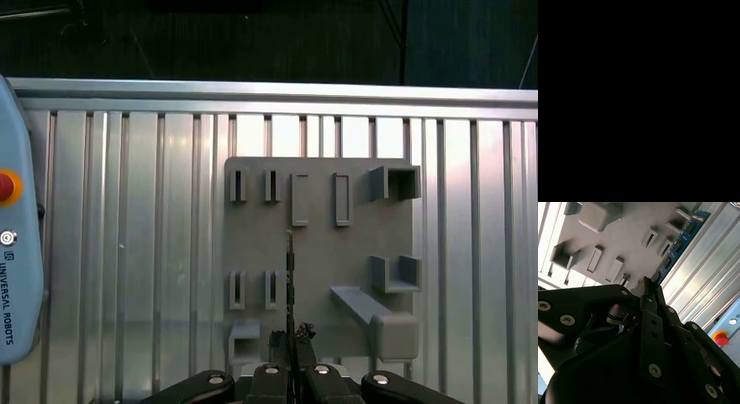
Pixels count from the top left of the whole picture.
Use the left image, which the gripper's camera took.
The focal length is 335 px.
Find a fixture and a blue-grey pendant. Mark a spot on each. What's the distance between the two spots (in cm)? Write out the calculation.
Fixture: at (337, 252), depth ≈ 36.2 cm
Blue-grey pendant: at (17, 252), depth ≈ 32.1 cm
Offset across the image ≈ 32.0 cm
Depth offset = 36.2 - 32.1 = 4.1 cm
Total distance = sqrt(offset across the image^2 + depth offset^2) = sqrt(32.0^2 + 4.1^2) = 32.3 cm
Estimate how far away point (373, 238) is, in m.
0.364
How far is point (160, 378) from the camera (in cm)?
35.7
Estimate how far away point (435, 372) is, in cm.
36.7
